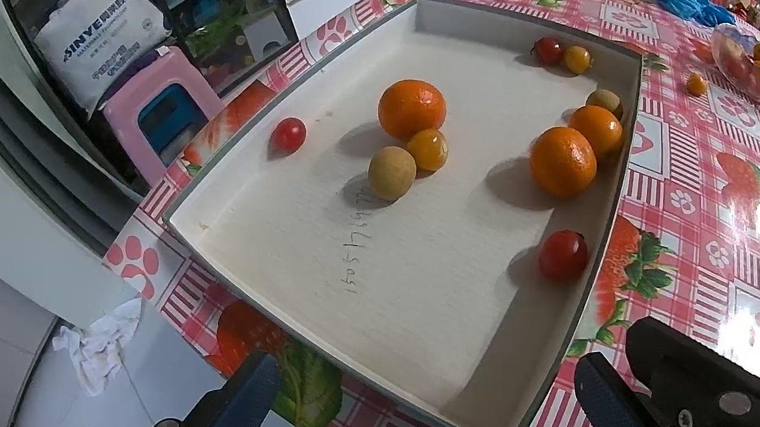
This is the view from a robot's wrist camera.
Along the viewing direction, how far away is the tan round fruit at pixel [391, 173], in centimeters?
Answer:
Roughly 17.8 centimeters.
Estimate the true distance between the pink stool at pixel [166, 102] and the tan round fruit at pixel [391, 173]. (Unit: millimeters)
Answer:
My estimate is 997 millimeters.
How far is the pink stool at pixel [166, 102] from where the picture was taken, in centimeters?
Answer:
Close to 75.3 centimeters.
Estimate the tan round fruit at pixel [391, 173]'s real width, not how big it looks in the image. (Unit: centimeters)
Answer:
Looks like 2.4 centimeters.
